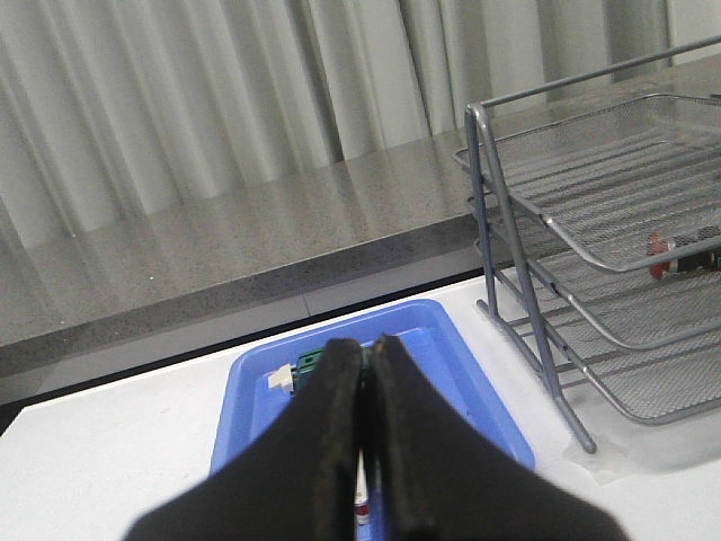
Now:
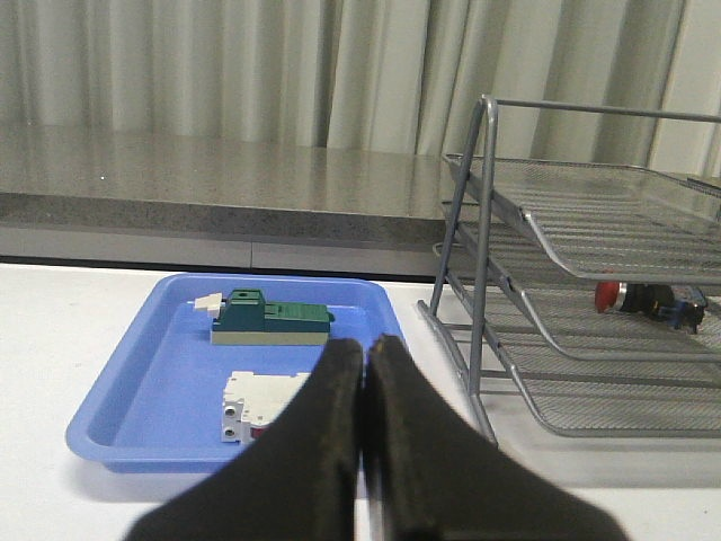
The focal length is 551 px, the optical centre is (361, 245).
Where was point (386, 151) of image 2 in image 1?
[402, 141]
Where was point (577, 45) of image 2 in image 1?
out of view
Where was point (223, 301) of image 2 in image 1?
[293, 371]
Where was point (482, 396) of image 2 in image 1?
[565, 391]
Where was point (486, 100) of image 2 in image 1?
[472, 109]
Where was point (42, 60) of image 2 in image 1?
[63, 175]
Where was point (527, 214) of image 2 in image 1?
[549, 220]
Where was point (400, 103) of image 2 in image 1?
[399, 90]
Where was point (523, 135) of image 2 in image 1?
[532, 76]
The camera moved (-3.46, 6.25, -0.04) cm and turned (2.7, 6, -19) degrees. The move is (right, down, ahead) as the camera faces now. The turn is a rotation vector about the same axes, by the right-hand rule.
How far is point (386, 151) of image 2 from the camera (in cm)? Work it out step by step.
Same point in image 1: (402, 141)
Lens distortion: small
With the camera's turn undone = (402, 141) rotated by (-2.7, -6, 19) degrees = (372, 177)
Disparity in y = 177 - 151 = 26 px
Pixels from centre = 177 - 245 = -68 px
Depth = (focal length * move down - pixels from centre * move ahead) / disparity = (551 * 6.25 - (-68) * (-0.04)) / 26 = (3443.75 - 2.72) / 26 = 3441.03 / 26 = 132.3 cm
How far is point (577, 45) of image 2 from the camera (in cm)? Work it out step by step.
Same point in image 1: out of view, so can't triangulate
Depth by eye ~ 128.6 cm
